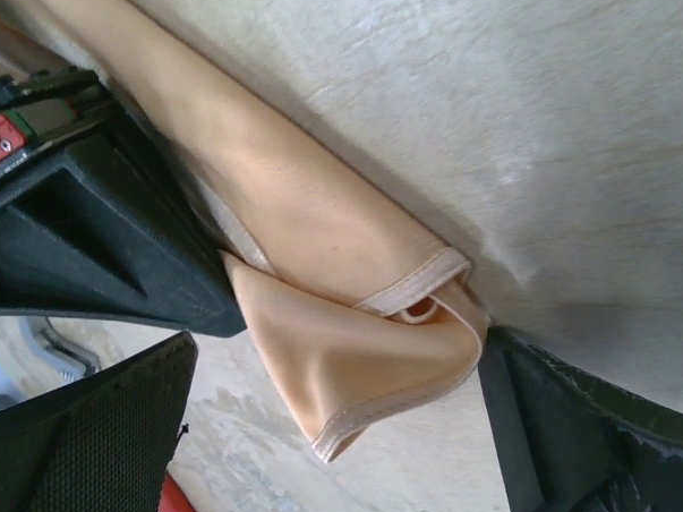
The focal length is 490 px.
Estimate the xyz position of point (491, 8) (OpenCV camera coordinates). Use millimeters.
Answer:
(34, -56, 108)

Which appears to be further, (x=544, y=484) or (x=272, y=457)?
(x=272, y=457)

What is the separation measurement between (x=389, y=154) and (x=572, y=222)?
0.175 ft

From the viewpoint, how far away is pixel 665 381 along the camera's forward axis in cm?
12.5

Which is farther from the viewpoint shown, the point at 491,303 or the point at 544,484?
the point at 491,303

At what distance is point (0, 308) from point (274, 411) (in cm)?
13.2

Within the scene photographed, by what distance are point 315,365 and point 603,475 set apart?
0.297 ft

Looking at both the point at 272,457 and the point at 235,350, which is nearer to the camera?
the point at 235,350

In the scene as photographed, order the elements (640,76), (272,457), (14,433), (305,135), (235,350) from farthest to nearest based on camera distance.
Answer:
(272,457) > (235,350) > (305,135) > (640,76) > (14,433)

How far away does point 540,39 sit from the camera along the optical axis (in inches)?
4.13

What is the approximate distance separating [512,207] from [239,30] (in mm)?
97

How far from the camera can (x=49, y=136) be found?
12.3cm

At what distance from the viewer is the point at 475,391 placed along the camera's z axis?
166 millimetres

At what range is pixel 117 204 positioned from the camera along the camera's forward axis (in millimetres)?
137

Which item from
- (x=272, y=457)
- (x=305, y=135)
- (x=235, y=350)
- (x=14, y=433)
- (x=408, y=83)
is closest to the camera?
(x=14, y=433)

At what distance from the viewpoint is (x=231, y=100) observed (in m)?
0.152

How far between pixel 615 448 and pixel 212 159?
0.133 metres

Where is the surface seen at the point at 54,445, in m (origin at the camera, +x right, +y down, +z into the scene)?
(-0.048, 0.032, 0.083)

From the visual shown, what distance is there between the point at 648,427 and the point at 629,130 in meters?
0.064

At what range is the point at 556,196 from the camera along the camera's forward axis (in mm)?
119

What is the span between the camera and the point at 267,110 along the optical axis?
15.3 cm

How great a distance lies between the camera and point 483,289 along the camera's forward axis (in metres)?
0.144

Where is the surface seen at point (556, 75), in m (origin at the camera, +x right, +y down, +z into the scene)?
(0.048, -0.041, 0.106)
